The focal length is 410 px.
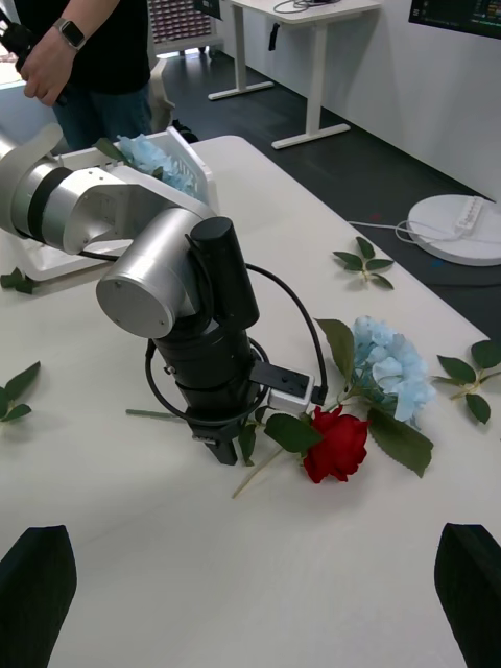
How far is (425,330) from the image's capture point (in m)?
0.63

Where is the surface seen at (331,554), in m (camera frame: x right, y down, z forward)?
(0.090, 0.230, 0.427)

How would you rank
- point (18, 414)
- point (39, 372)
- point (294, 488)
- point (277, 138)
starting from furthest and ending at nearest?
point (277, 138), point (39, 372), point (18, 414), point (294, 488)

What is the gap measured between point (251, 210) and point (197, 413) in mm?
573

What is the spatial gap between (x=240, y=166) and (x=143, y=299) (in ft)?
2.70

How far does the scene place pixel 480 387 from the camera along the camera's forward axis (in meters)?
0.55

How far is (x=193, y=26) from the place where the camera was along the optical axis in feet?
12.94

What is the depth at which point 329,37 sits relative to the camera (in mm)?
2682

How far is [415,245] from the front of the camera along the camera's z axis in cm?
194.2

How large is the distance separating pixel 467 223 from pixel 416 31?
3.524 ft

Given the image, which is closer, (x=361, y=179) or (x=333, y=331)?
(x=333, y=331)

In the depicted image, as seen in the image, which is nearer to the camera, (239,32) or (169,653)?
(169,653)

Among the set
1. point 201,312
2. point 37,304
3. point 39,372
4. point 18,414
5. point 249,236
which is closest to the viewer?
point 201,312

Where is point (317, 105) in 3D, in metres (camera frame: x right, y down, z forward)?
(0.464, -1.471, 2.606)

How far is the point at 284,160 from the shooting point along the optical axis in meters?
2.58

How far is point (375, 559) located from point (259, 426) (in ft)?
0.64

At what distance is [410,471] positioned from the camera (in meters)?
0.48

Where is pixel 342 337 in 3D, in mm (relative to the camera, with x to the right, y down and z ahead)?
(126, 3, 530)

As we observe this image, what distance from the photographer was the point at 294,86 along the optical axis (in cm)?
326.1

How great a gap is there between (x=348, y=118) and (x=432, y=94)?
0.77m

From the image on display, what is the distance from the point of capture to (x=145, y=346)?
2.078 ft

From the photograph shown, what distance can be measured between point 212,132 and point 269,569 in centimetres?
303.5

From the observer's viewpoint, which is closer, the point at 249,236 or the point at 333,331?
the point at 333,331
